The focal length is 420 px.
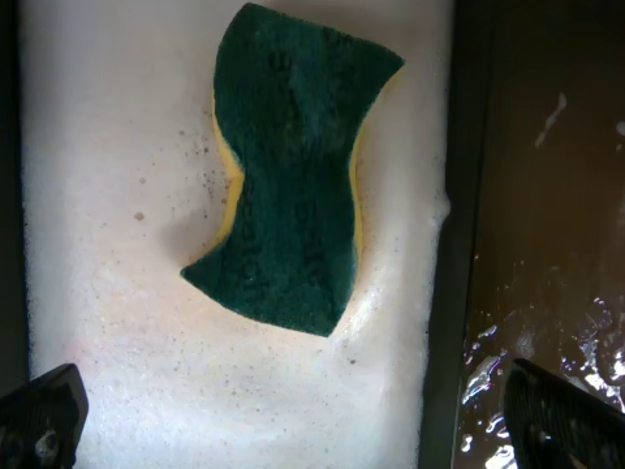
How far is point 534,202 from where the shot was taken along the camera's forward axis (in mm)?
207

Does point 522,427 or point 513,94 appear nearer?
point 522,427

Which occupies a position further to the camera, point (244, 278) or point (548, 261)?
point (548, 261)

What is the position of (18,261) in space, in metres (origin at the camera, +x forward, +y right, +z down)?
(0.174, -0.125, 0.011)

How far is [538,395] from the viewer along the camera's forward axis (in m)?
0.08

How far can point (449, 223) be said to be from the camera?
0.612ft

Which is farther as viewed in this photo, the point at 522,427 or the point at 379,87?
the point at 379,87

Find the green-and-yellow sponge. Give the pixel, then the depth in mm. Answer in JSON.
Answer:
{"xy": [289, 170], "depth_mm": 164}

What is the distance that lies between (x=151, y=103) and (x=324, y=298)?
108 mm

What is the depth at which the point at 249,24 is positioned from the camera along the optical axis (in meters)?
0.15

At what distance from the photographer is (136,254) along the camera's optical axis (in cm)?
18.0

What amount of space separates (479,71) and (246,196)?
4.47 inches

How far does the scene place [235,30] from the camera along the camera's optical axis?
0.509ft

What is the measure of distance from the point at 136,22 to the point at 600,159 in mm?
220

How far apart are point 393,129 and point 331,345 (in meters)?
0.10

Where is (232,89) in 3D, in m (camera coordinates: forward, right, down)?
(0.158, -0.030, -0.055)

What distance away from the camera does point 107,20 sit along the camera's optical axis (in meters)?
0.17

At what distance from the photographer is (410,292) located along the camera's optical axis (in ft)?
0.62
